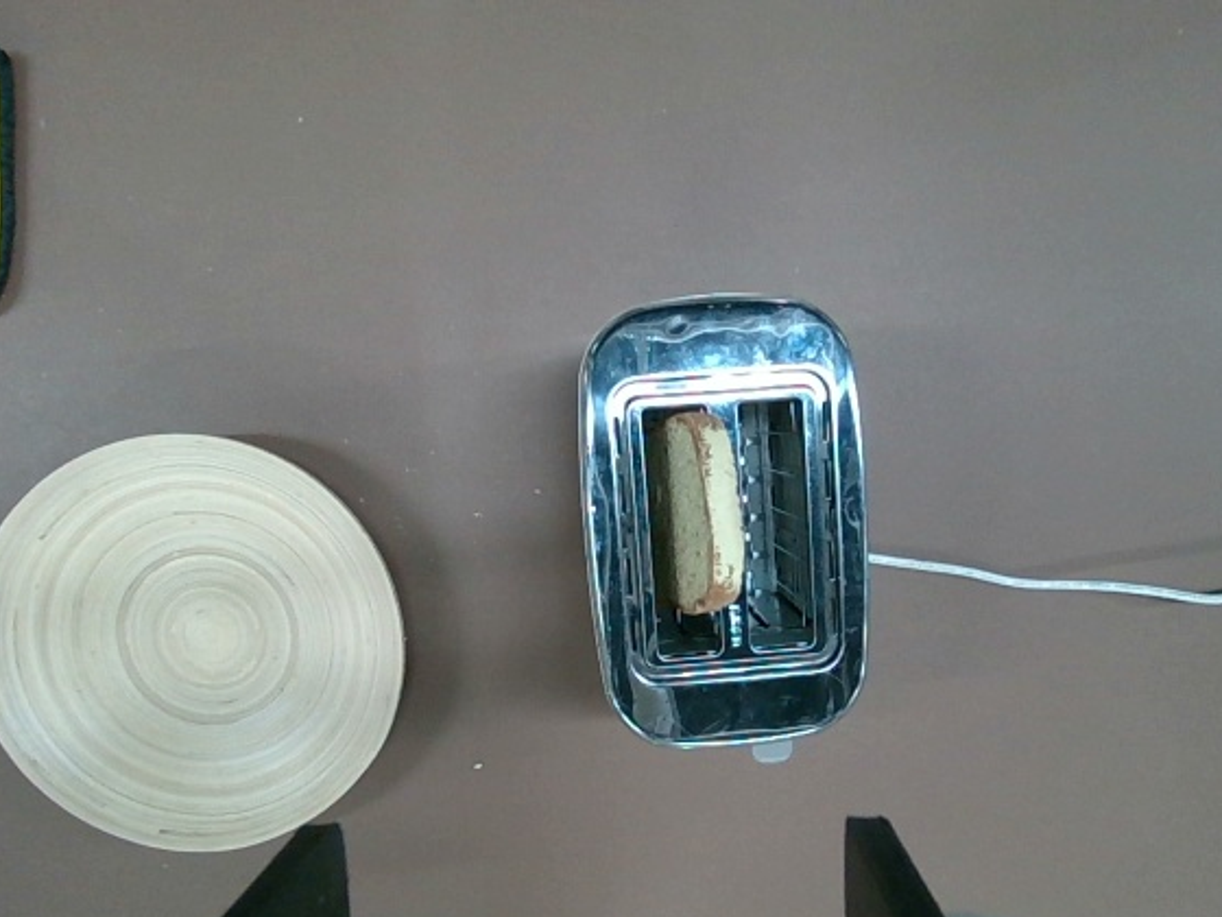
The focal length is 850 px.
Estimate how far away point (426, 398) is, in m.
0.622
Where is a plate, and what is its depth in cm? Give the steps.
Position in the image: (190, 642)
Endpoints: (34, 489), (341, 796)
Apparent size = sqrt((341 - 34)^2 + (796 - 489)^2) = 434 px
Real size ≈ 30.2 cm
Depth = focal length * real size / apparent size = 850 * 30.2 / 434 = 59.1 cm
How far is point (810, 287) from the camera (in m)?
0.626
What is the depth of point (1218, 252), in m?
0.638
